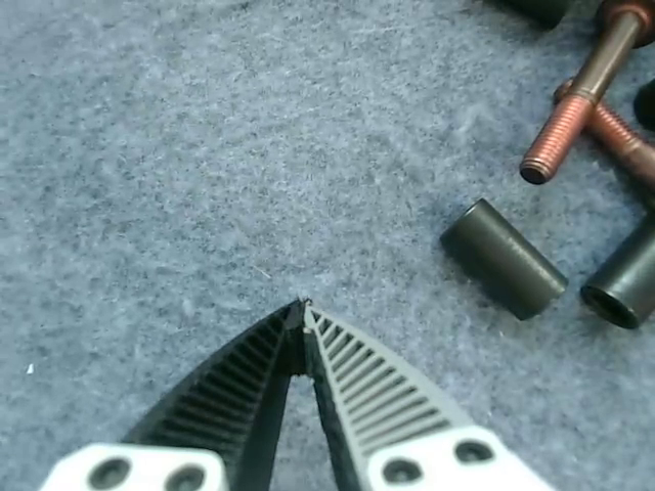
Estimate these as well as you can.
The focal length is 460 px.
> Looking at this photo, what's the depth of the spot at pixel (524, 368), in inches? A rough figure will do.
5 inches
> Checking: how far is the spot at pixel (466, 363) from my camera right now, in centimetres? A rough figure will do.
14 centimetres
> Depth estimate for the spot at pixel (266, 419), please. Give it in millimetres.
98 millimetres
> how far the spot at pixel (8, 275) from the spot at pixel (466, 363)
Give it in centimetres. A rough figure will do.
15 centimetres
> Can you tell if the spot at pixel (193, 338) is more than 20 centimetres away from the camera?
No
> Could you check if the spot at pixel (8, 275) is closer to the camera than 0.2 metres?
Yes
